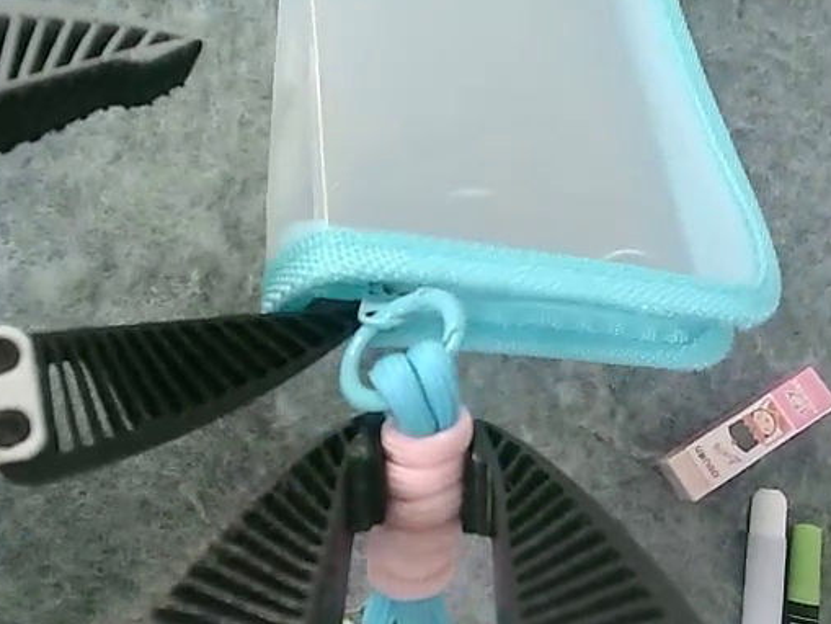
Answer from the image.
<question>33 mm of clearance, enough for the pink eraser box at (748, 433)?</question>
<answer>Yep</answer>
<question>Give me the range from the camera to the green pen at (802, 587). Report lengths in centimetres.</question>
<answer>24.5</answer>
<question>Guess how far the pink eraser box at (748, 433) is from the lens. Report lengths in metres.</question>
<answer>0.242</answer>
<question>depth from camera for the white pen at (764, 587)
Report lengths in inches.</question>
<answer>9.5</answer>
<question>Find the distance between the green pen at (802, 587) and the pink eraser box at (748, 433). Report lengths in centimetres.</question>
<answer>5.4</answer>
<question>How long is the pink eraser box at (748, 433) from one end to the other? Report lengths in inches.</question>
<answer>2.4</answer>
